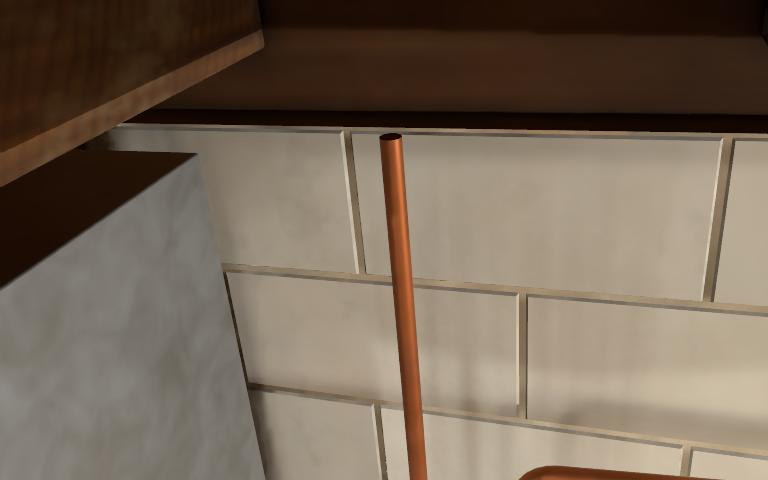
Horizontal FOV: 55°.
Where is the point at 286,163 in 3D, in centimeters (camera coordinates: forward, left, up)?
(89.4, 11.8, 9.3)

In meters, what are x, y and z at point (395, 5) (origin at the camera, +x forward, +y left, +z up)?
(0.828, -0.013, 0.264)

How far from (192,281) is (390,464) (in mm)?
439

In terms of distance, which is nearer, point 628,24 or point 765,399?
point 628,24

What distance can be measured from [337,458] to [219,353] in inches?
12.36

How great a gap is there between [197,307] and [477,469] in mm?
462

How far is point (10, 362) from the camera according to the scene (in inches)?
22.66

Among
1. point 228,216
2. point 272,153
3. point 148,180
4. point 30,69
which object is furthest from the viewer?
point 228,216

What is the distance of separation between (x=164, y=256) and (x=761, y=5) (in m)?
0.65

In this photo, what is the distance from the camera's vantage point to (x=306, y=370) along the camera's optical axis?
3.404ft

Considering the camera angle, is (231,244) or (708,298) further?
(231,244)

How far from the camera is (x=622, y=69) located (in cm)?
78.7

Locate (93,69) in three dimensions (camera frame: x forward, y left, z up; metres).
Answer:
(0.609, 0.240, 0.141)

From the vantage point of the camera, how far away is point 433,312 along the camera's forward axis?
3.046 feet

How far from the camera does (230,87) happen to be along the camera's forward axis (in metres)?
0.94

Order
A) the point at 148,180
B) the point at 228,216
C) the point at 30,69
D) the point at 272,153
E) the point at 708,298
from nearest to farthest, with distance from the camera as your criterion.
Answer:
1. the point at 30,69
2. the point at 148,180
3. the point at 708,298
4. the point at 272,153
5. the point at 228,216

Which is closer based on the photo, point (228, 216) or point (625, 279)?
point (625, 279)

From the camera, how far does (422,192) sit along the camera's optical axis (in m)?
0.86

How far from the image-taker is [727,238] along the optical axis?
0.78 m

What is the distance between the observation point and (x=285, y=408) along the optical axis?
108.4 cm

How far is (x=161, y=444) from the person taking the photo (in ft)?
2.56

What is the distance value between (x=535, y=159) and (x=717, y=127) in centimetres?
18.4

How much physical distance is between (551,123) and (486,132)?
7.1cm
